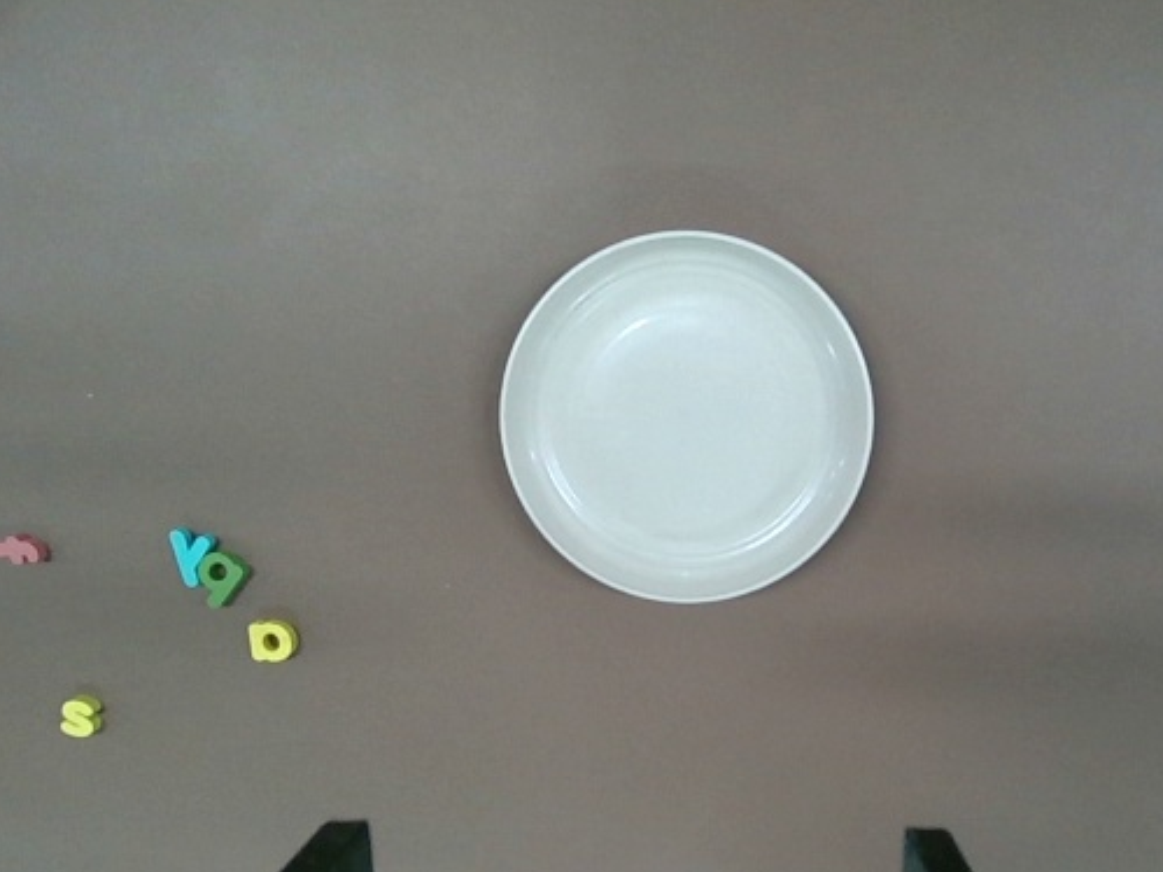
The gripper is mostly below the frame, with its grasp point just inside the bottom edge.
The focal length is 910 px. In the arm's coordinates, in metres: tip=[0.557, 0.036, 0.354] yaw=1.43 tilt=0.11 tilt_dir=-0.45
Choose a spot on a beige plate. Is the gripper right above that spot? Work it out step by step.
Beige plate: pixel (688, 416)
Where the gripper would land: (700, 488)
Gap right in the image ≈ -0.006 m
Gap up in the image ≈ 0.041 m
Image right, in the arm's axes = (cos(yaw), sin(yaw)) = (cos(1.43), sin(1.43)) = (0.140, 0.990)
Image up, in the arm's axes = (-sin(yaw), cos(yaw)) = (-0.990, 0.140)
Move = gap right × image right + gap up × image up = -0.006 × (0.140, 0.990) + 0.041 × (-0.990, 0.140) = (-0.041, 0.000) m
Target = tip + move = (0.557, 0.036) + (-0.041, 0.000) = (0.516, 0.036) m
Length of the move = √((-0.041)² + 0.000²) = 0.041 m
Lined up (within 0.02 m)? 0.041 ≥ 0.02, so no
